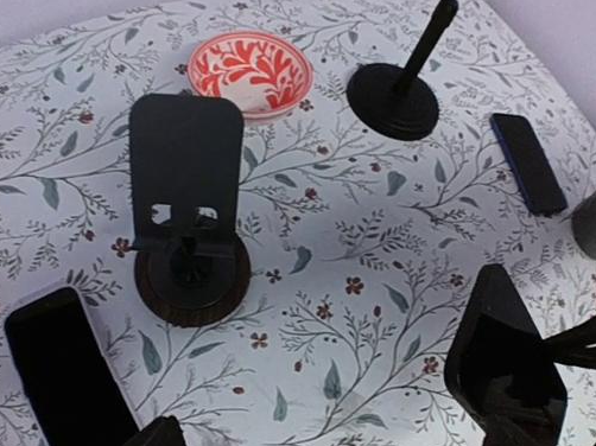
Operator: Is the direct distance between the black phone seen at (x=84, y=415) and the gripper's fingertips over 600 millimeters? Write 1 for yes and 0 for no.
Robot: 0
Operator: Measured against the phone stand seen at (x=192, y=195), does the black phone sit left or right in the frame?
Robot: left
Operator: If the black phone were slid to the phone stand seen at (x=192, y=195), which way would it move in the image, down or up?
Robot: up
